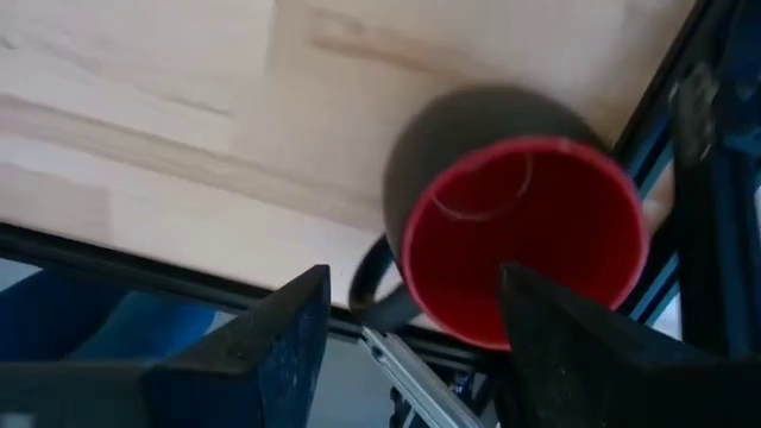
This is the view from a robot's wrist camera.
Input: right shift needed to reach the glossy round red-lined mug at (522,238)? True or false?
Output: True
Input: how far forward along the gripper's axis is the glossy round red-lined mug at (522,238) relative to the finger tips
Answer in centimetres. No need to be exact. Write numbers in words.
Output: Twelve centimetres
